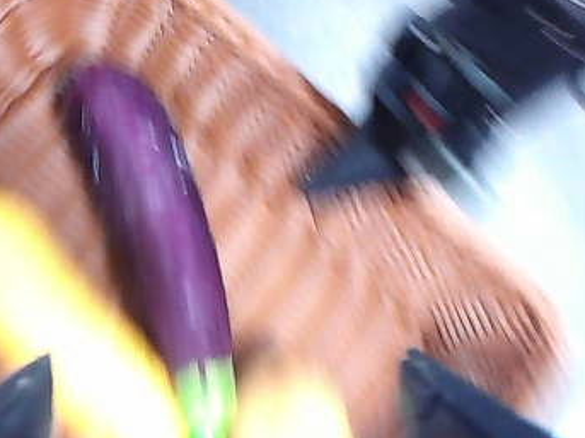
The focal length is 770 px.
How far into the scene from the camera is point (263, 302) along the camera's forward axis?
384mm

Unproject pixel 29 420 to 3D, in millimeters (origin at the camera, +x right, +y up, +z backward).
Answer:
(-32, -25, -93)

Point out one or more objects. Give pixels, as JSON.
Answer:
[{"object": "basket", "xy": [11, 33]}]

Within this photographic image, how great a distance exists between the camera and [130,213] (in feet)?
1.091

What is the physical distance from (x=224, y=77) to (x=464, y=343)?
19.0cm

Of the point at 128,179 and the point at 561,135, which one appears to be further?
the point at 561,135

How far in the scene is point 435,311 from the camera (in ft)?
1.360

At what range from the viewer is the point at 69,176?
0.357 m

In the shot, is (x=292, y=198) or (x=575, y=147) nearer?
(x=292, y=198)

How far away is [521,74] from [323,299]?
172 mm

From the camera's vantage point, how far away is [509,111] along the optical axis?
268 millimetres

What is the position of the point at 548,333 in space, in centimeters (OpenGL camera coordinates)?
(12.8, -5.8, -40.4)

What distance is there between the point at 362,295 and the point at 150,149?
142mm

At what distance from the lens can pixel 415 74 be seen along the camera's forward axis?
0.291m

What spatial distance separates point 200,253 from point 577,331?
0.300 metres

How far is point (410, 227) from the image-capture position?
14.86 inches

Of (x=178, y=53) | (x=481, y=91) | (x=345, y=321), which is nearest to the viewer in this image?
(x=481, y=91)

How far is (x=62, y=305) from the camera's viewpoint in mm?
307
